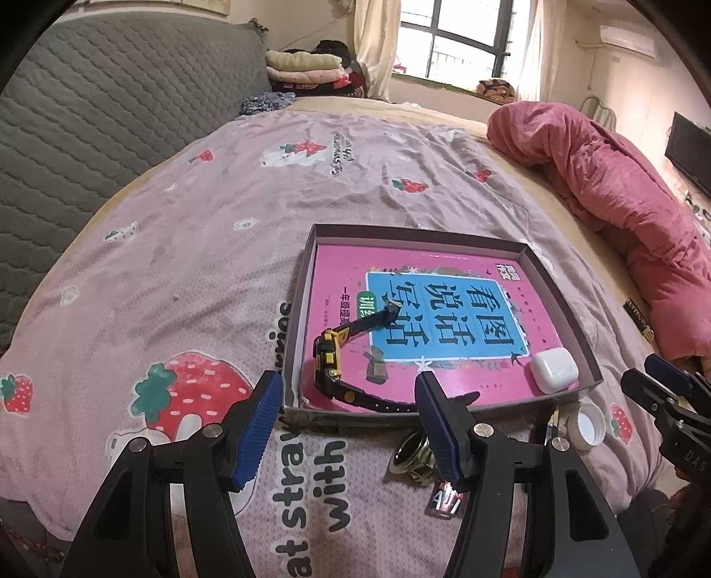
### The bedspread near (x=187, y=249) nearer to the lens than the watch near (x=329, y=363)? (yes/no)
No

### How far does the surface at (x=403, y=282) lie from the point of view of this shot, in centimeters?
29.7 centimeters

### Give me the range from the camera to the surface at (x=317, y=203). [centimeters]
40.2 centimeters

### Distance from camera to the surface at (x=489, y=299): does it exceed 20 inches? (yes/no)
No

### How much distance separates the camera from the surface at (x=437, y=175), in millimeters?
520 millimeters

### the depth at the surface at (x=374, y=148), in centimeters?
58.7 centimeters

